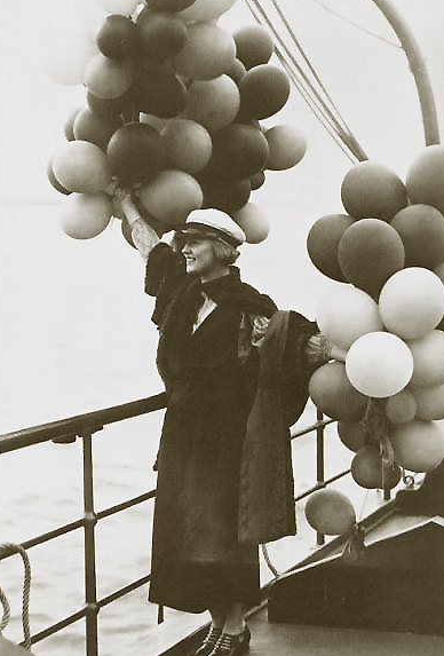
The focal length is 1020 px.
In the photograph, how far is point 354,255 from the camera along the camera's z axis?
2.33 meters

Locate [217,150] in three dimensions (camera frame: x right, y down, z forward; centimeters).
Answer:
(-1, -46, 263)

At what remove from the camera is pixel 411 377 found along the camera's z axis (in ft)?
7.72

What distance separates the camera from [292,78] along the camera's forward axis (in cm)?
274

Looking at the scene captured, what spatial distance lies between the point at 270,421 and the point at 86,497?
0.50 meters

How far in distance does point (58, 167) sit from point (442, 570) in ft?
4.85

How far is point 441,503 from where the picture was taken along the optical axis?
10.4ft

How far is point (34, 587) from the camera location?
641 cm

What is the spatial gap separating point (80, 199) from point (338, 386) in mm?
794

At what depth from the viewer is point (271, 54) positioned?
2.69m

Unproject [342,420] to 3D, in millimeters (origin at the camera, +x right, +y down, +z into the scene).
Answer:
(292, 224, 2474)

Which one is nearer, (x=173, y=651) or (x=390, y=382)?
(x=390, y=382)

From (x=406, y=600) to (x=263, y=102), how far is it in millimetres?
1384

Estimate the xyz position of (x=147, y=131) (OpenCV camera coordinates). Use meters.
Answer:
(-0.18, -0.47, 2.46)

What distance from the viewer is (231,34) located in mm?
2628

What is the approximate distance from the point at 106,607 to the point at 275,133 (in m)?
5.02

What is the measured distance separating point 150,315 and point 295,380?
1.39ft

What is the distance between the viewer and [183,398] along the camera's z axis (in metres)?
2.58

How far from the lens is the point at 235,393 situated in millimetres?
2584

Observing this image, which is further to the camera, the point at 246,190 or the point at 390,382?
the point at 246,190
